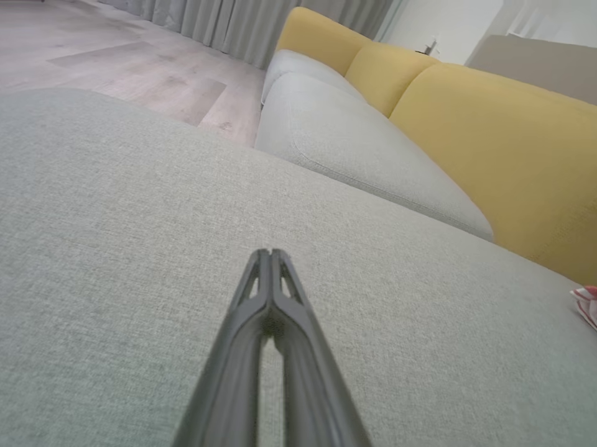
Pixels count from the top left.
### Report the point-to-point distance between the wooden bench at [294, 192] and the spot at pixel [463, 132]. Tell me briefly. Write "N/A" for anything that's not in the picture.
N/A

### How far is the yellow backrest at [524, 154] from me, looking through this camera? Tell me briefly. Write "N/A" for anything that's not in the picture.
I'd estimate 821 mm.

### Does the spot at pixel [137, 194] or the spot at pixel [328, 182] sit farther from the camera? Tell me briefly.
Farther: the spot at pixel [328, 182]

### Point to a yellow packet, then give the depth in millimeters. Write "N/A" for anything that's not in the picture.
N/A

